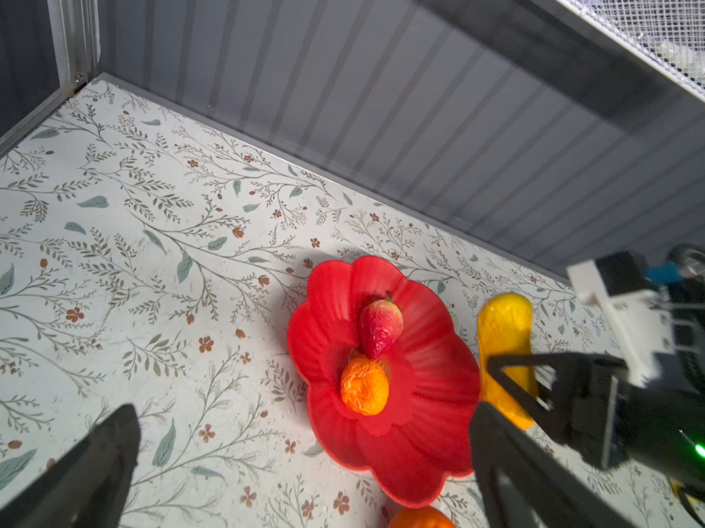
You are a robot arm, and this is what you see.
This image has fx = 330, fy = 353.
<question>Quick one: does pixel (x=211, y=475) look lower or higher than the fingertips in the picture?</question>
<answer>lower</answer>
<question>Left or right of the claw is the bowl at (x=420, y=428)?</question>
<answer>right</answer>
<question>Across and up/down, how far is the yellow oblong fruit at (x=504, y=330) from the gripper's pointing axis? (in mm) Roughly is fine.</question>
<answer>195 millimeters to the right and 135 millimeters down</answer>
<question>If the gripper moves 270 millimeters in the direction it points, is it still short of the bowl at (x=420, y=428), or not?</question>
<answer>no</answer>
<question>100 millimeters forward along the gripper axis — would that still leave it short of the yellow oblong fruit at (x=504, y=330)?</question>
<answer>yes</answer>
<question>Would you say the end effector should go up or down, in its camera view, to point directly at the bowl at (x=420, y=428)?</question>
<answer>down</answer>
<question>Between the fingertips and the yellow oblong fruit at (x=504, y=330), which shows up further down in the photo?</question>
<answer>the fingertips</answer>
